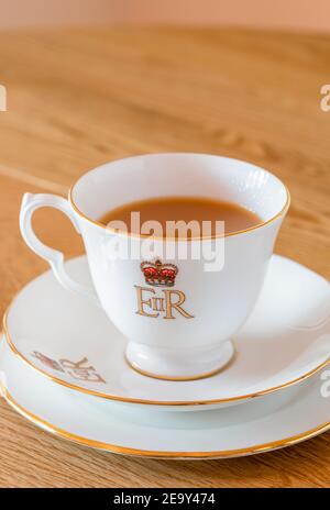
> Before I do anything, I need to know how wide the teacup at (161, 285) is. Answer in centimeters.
8
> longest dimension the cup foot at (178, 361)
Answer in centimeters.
4
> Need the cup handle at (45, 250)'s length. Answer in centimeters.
5
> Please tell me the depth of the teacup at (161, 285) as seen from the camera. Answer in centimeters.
47
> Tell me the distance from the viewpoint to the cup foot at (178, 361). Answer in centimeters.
50
